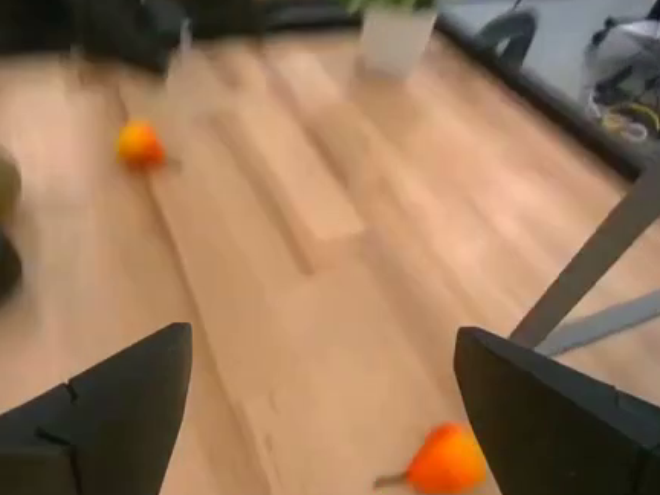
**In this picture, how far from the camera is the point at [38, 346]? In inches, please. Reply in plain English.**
Seen from the camera, the point at [38, 346] lies at a depth of 10.1 in.

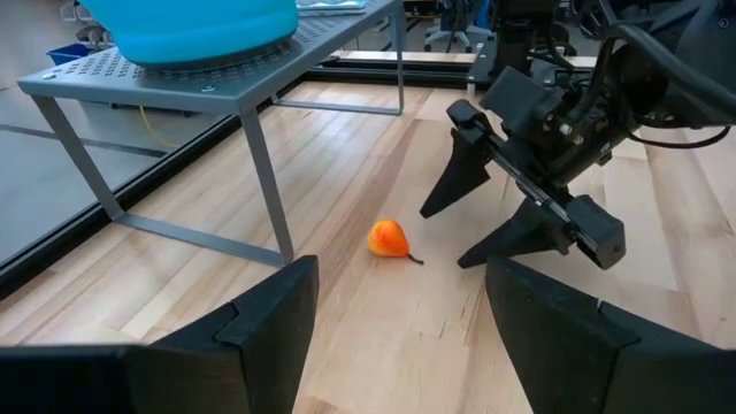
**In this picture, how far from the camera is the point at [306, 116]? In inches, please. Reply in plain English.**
Seen from the camera, the point at [306, 116] lies at a depth of 22.4 in.

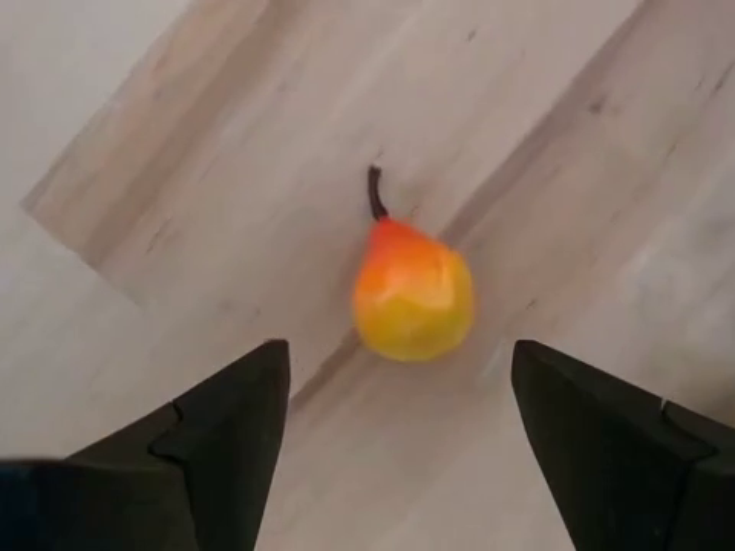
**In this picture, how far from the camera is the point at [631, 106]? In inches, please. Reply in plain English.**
Seen from the camera, the point at [631, 106] lies at a depth of 5.5 in.

